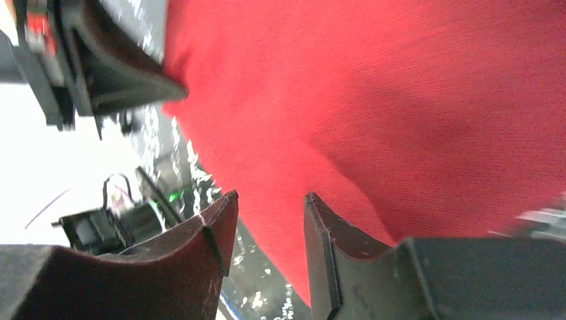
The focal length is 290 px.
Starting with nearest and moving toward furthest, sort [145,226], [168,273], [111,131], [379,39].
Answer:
1. [168,273]
2. [379,39]
3. [145,226]
4. [111,131]

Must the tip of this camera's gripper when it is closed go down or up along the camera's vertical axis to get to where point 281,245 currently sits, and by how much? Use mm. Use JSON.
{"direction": "down", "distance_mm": 43}

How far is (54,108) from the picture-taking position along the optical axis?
189mm

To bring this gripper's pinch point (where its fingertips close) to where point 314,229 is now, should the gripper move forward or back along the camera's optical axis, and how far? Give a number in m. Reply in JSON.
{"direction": "back", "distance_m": 0.055}

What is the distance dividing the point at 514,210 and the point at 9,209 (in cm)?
82.6

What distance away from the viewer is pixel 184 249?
7.4 cm

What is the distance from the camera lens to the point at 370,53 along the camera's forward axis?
127 millimetres

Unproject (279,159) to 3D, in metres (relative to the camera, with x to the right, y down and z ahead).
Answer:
(-0.003, -0.002, 0.200)

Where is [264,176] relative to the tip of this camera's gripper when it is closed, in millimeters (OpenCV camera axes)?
(-6, -8, 65)

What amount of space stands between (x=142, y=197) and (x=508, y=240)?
0.55 metres

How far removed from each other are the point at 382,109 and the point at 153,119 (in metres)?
0.32

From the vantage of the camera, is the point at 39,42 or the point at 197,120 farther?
the point at 197,120

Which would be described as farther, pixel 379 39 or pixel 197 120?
pixel 197 120

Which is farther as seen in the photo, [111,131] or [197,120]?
[111,131]

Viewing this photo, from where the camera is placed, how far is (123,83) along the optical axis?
0.21 metres

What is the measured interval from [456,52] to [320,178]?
3.85 inches

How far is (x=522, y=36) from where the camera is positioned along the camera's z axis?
89mm

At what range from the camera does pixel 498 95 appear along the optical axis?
0.323ft

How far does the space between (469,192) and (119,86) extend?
0.759ft

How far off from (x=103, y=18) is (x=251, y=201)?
0.16 metres

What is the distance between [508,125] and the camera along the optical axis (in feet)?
0.33

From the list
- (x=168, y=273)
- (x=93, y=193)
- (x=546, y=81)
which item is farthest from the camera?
(x=93, y=193)

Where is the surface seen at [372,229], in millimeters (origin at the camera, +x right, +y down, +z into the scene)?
(50, 37, 160)

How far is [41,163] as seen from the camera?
0.59 m

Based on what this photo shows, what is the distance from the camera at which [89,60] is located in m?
0.18

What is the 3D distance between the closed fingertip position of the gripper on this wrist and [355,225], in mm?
56

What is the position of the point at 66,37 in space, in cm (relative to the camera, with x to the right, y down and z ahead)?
(-12.0, -7.0, 15.9)
